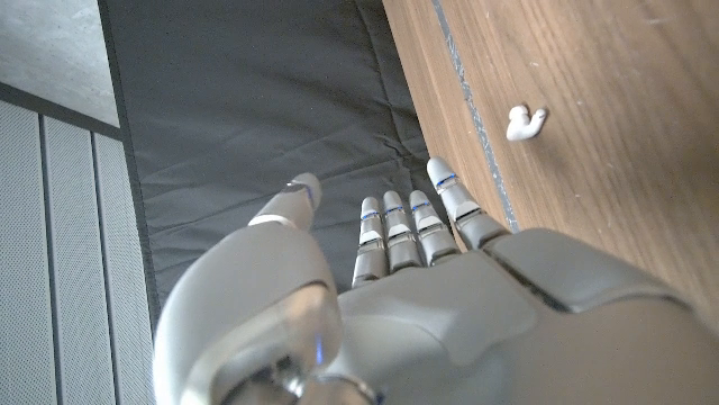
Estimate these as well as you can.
what is distance of point <560, 123> to the camera
Answer in millimetres. Roughly is fine. Number only.
Answer: 156
From the camera, how far is point <234, 152>, in millimetres? Roughly is fine. Number only.
Answer: 657
How far do you reckon point <275, 165> is from point <71, 270>, in millimetres? Roughly is fine. Number only.
Answer: 1227
Taking depth into account, what's the distance between point <560, 123> and point <625, 87>, in millimetres? Roughly is fine. Number only.
Answer: 43
Who is nearer to the camera, point <625, 87> or point <127, 330>?
Answer: point <625, 87>
Distance of point <71, 270> from the lens, in millimetres? Roughly is fine. Number only.
Answer: 1119
I'd like to know the distance between point <234, 152> and point <139, 44>. Answer in millimetres. Roughly is fine. Number only.
Answer: 455
